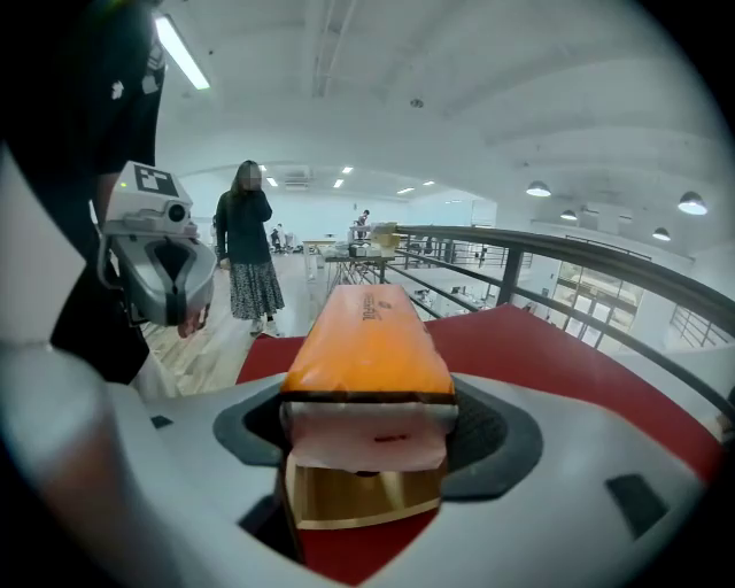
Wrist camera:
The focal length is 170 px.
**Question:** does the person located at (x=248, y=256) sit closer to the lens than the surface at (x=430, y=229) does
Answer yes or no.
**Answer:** no

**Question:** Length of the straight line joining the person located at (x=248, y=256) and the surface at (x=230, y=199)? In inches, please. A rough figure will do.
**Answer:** 21 inches

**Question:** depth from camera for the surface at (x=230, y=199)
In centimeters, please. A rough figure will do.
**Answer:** 113 centimeters

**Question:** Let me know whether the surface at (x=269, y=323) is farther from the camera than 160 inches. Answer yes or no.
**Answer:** no

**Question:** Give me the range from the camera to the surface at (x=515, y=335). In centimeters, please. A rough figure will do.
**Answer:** 37 centimeters

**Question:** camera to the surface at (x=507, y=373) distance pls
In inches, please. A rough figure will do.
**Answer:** 10 inches

